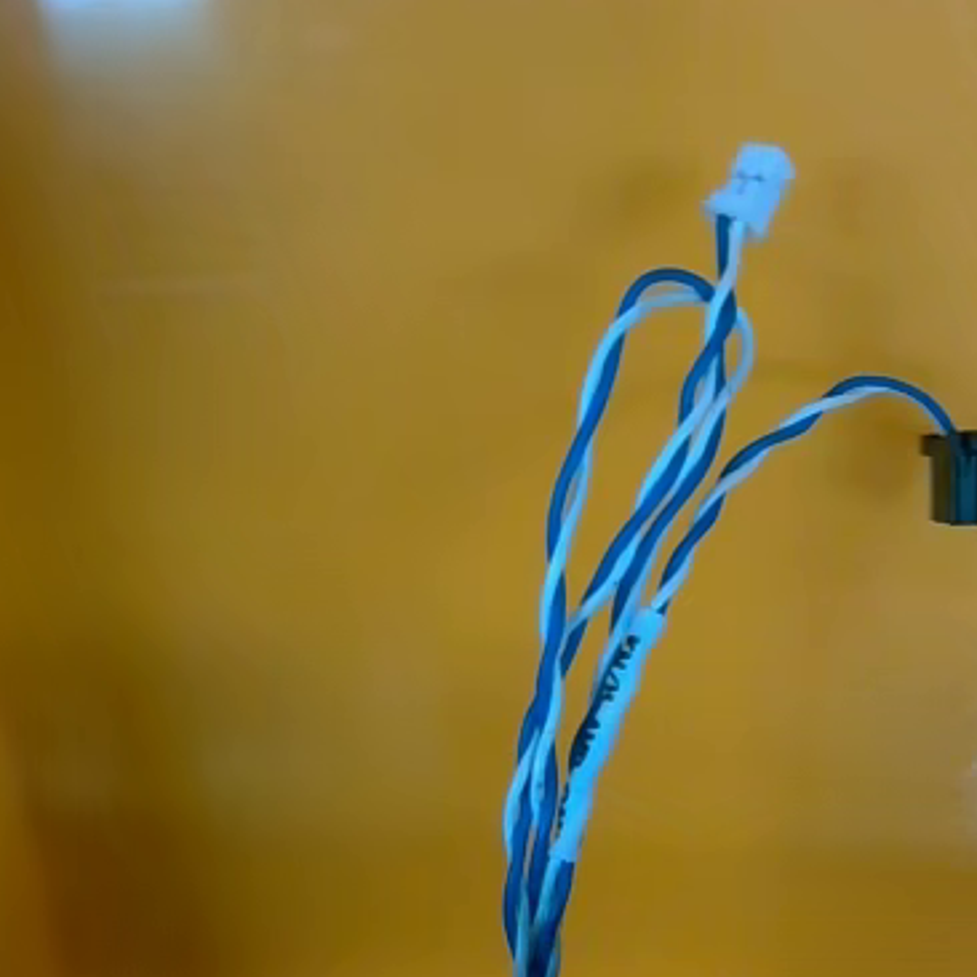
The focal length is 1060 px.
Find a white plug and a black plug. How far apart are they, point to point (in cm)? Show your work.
White plug: at (754, 174), depth ~ 11.7 cm
Black plug: at (959, 471), depth ~ 12.3 cm
Difference in the image plane ~ 4.1 cm
Depth difference = 12.3 - 11.7 = 0.6 cm
Distance = sqrt(difference in the image plane**2 + depth difference**2) = sqrt(4.1**2 + 0.6**2) = 4.1 cm
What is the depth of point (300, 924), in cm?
17.0
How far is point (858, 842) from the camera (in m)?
0.151
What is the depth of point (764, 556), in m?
0.135
